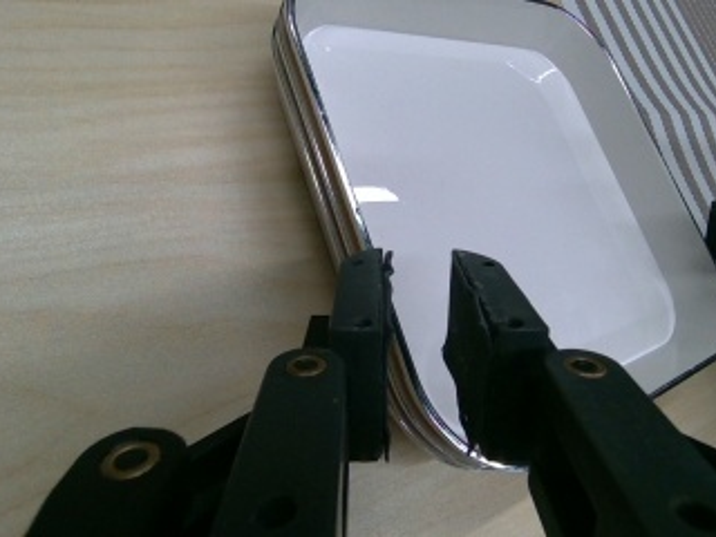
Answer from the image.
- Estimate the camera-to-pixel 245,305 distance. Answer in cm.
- 13.0 cm
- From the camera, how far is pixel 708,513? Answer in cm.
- 4.6 cm
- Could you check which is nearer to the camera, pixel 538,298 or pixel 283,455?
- pixel 283,455
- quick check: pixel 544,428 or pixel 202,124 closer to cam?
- pixel 544,428
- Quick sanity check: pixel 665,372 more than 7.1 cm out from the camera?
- yes
